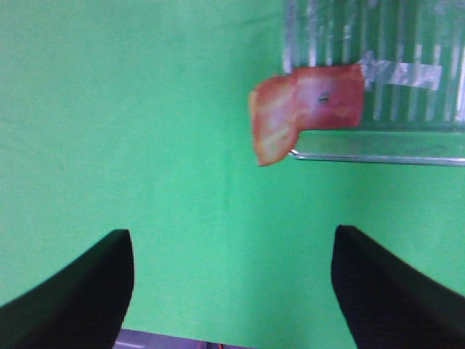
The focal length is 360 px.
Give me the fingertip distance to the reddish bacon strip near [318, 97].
That's about 6.2 inches.

